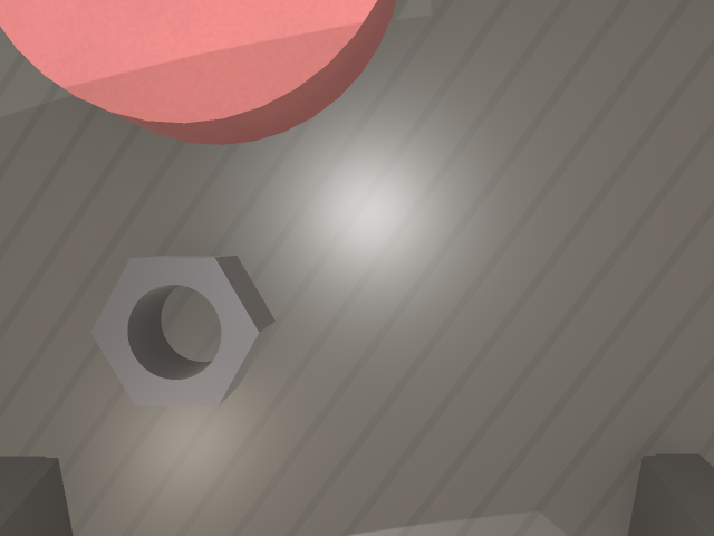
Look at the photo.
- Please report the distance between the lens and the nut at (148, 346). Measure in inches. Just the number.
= 4
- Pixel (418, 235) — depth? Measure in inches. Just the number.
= 4
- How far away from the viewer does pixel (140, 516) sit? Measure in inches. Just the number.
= 4
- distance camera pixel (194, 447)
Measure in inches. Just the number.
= 4
